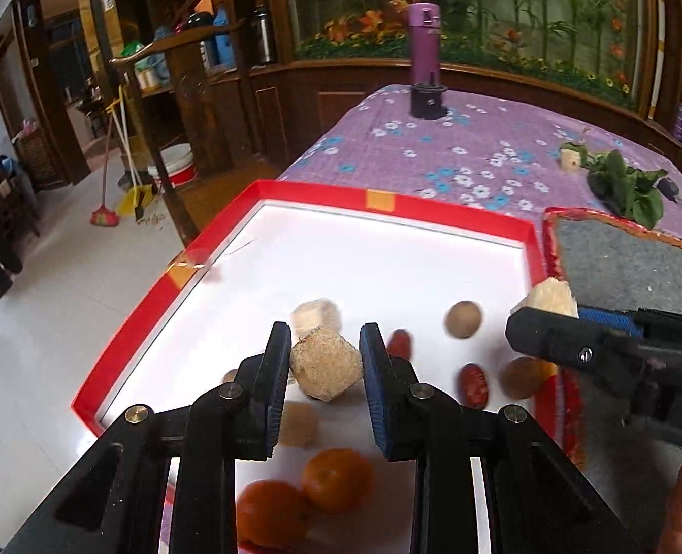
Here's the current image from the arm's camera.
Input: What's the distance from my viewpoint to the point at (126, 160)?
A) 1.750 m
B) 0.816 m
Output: A)
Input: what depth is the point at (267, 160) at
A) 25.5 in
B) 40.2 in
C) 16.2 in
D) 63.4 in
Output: B)
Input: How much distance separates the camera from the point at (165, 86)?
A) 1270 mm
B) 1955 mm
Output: A)
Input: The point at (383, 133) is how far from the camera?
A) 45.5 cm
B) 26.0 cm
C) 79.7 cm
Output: A)
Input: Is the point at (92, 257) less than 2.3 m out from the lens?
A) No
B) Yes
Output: B)
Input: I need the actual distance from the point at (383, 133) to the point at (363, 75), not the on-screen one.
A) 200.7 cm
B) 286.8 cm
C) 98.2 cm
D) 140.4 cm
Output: C)
